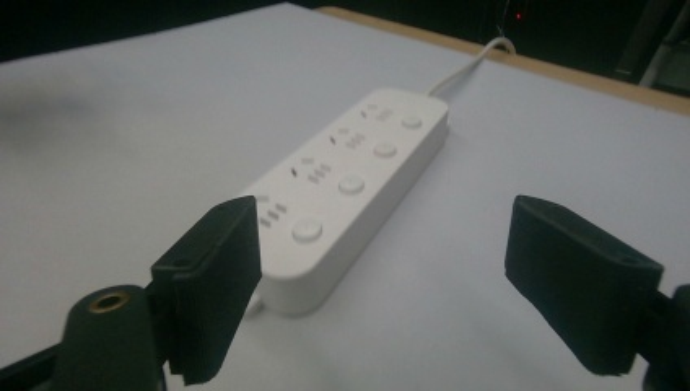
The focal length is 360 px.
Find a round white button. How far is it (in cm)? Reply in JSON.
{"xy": [308, 230], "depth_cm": 17.7}
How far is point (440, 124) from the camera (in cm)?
26.7
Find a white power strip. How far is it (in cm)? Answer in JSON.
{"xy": [329, 194], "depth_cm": 19.9}
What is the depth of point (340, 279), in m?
0.191
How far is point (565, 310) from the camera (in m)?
0.078
